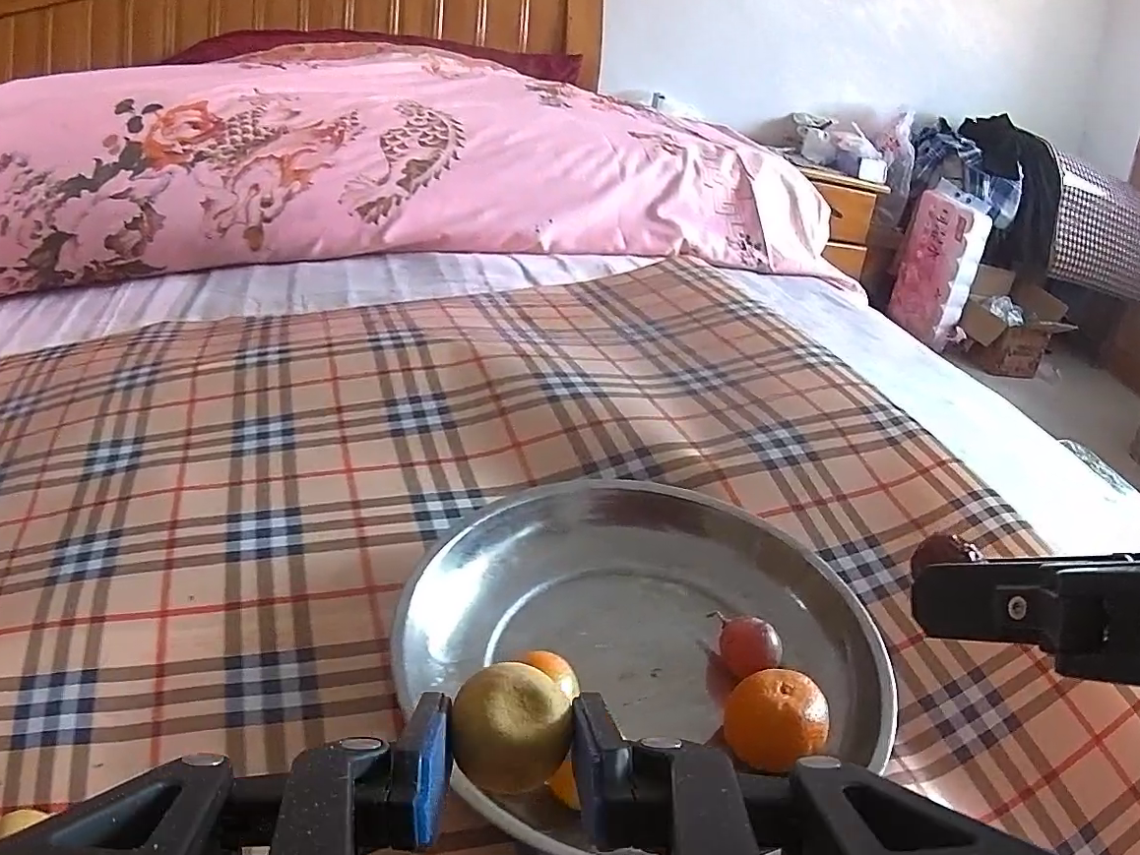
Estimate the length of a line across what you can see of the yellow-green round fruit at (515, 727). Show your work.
Actual span ≈ 2.7 cm
Edge pixels: (515, 659), (515, 795)
Span in pixels = 795 - 659 = 136 px
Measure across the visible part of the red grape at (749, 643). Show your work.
Actual span ≈ 2.8 cm
Edge pixels: (716, 655), (777, 634)
Span in pixels = sqrt((777 - 716)^2 + (655 - 634)^2) = 65 px
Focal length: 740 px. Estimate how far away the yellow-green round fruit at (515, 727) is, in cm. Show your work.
Distance from the camera = focal length * actual span / span in pixels = 740 * 2.7 / 136 = 14.7 cm
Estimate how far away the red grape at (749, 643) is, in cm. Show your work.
Distance from the camera = focal length * actual span / span in pixels = 740 * 2.8 / 65 = 31.9 cm
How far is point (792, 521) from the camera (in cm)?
38.0
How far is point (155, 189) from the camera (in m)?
0.654
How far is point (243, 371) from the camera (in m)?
0.480
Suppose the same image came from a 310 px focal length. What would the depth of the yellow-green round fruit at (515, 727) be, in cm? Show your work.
Distance from the camera = focal length * actual span / span in pixels = 310 * 2.7 / 136 = 6.2 cm
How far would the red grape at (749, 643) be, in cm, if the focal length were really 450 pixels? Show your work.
Distance from the camera = focal length * actual span / span in pixels = 450 * 2.8 / 65 = 19.4 cm
